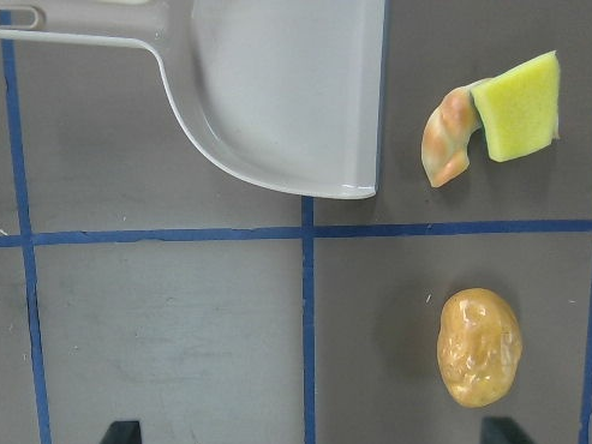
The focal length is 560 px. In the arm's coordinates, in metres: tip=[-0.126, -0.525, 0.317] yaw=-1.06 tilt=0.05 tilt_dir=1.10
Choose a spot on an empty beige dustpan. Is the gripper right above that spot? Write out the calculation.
Empty beige dustpan: pixel (283, 83)
Where the gripper would land: (302, 268)
Gap right in the picture ~ -0.012 m
Gap up in the picture ~ 0.150 m
Picture right, in the arm's axes = (cos(yaw), sin(yaw)) = (cos(-1.06), sin(-1.06)) = (0.489, -0.872)
Picture up, in the arm's axes = (-sin(yaw), cos(yaw)) = (0.872, 0.489)
Move = gap right * picture right + gap up * picture up = -0.012 * (0.489, -0.872) + 0.150 * (0.872, 0.489) = (0.125, 0.084) m
Goal = tip + move = (-0.126, -0.525) + (0.125, 0.084) = (-0.001, -0.441) m
Distance to move = sqrt(0.125**2 + 0.084**2) = 0.151 m
Lined up (within 0.02 m)? 0.151 >= 0.02, so no
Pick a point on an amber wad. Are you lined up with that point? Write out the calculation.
Amber wad: pixel (478, 345)
Where the gripper would land: (302, 268)
Gap right in the picture ~ 0.135 m
Gap up in the picture ~ -0.055 m
Picture right, in the arm's axes = (cos(yaw), sin(yaw)) = (cos(-1.06), sin(-1.06)) = (0.489, -0.872)
Picture up, in the arm's axes = (-sin(yaw), cos(yaw)) = (0.872, 0.489)
Move = gap right * picture right + gap up * picture up = 0.135 * (0.489, -0.872) + (-0.055) * (0.872, 0.489) = (0.018, -0.145) m
Goal = tip + move = (-0.126, -0.525) + (0.018, -0.145) = (-0.108, -0.670) m
Distance to move = sqrt(0.018**2 + (-0.145)**2) = 0.146 m
Lined up (within 0.02 m)? 0.146 >= 0.02, so no
